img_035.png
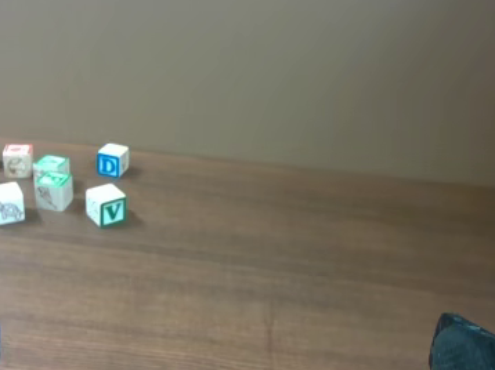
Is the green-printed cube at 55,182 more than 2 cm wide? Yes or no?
Yes.
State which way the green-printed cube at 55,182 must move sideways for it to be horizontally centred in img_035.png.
Right.
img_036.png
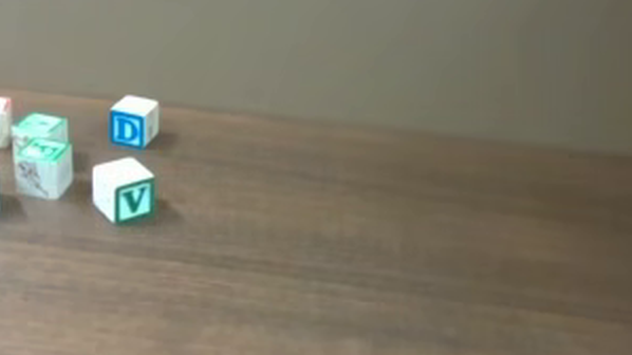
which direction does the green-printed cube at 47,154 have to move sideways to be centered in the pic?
Right.
